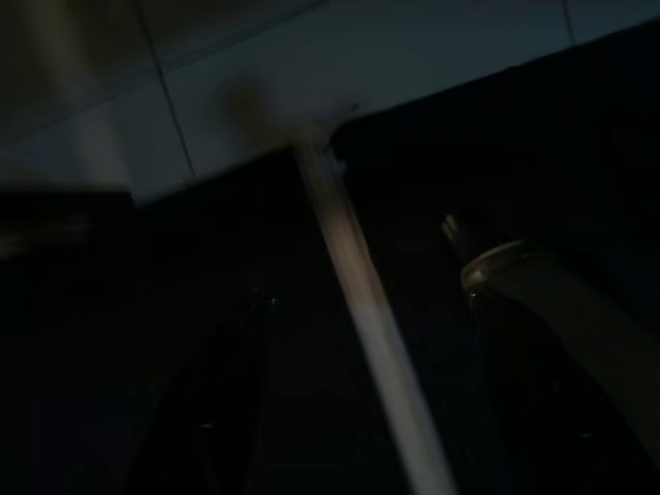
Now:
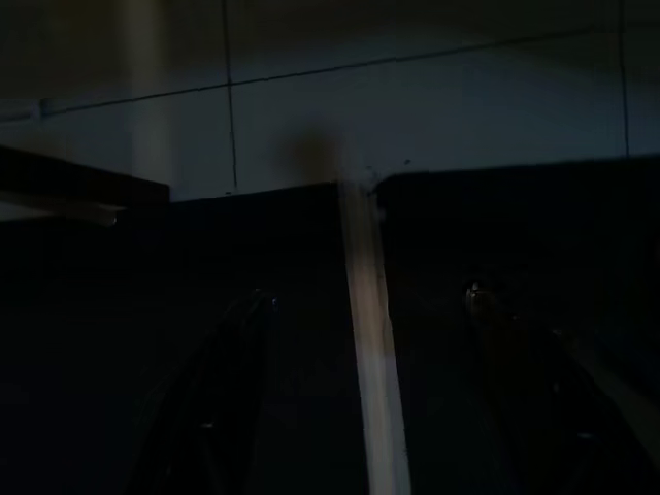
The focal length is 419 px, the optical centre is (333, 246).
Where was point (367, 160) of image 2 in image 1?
[315, 115]
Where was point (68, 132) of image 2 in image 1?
[16, 161]
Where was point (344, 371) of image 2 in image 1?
[344, 328]
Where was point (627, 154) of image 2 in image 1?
[573, 44]
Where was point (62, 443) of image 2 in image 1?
[100, 458]
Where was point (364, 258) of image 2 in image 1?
[335, 214]
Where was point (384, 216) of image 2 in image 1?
[344, 167]
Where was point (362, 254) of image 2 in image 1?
[332, 210]
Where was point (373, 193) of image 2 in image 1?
[329, 147]
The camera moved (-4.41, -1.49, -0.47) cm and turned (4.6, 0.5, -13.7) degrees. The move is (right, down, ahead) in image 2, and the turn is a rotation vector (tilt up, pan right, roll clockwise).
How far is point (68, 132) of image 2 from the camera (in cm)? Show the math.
Same point in image 1: (16, 161)
Lens distortion: small
Without the rotation = (16, 161) rotated by (-4.6, -0.5, 13.7) degrees = (42, 123)
Shift in x = 42 - 68 = -26 px
Pixels from centre = 42 - 333 = -291 px
Depth = (focal length * move right - pixels from centre * move ahead) / shift = (419 * (-4.41) - (-291) * (-0.47)) / (-26) = (-1847.79 - 136.77) / (-26) = -1984.56 / (-26) = 76.3 cm
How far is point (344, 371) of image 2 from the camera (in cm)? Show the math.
Same point in image 1: (344, 328)
Lens distortion: small
Without the rotation = (344, 328) rotated by (-4.6, -0.5, 13.7) degrees = (316, 363)
Shift in x = 316 - 344 = -28 px
Pixels from centre = 316 - 333 = -17 px
Depth = (focal length * move right - pixels from centre * move ahead) / shift = (419 * (-4.41) - (-17) * (-0.47)) / (-28) = (-1847.79 - 7.99) / (-28) = -1855.78 / (-28) = 66.3 cm
